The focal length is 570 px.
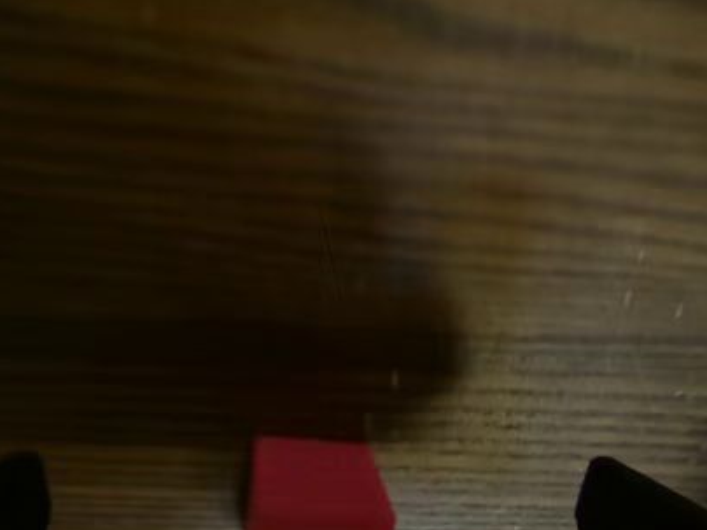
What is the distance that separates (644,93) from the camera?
12.8cm

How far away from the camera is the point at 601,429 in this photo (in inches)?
5.44

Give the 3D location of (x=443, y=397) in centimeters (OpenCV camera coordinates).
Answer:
(2.0, 3.0, 13.1)

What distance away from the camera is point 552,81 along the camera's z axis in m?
0.124

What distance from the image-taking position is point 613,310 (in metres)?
0.134

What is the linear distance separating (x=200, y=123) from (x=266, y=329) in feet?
0.149

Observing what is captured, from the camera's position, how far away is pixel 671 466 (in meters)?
0.142

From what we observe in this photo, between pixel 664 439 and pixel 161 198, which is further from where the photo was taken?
pixel 664 439

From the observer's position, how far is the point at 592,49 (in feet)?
0.409

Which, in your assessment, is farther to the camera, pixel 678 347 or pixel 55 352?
pixel 678 347

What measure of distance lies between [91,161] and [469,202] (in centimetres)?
8.0

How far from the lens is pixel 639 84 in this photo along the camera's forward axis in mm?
127

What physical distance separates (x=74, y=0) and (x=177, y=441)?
94mm

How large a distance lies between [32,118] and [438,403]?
4.17 inches

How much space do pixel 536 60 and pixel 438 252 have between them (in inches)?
1.76

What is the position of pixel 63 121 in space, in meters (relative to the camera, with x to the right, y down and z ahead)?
(-0.058, -0.029, 0.110)

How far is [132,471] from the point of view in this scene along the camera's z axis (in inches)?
4.81

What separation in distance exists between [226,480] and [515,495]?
69 mm

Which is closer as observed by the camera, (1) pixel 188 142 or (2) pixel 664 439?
(1) pixel 188 142

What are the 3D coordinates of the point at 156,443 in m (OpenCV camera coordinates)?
(-0.044, 0.040, 0.122)

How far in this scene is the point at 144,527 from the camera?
12.4cm
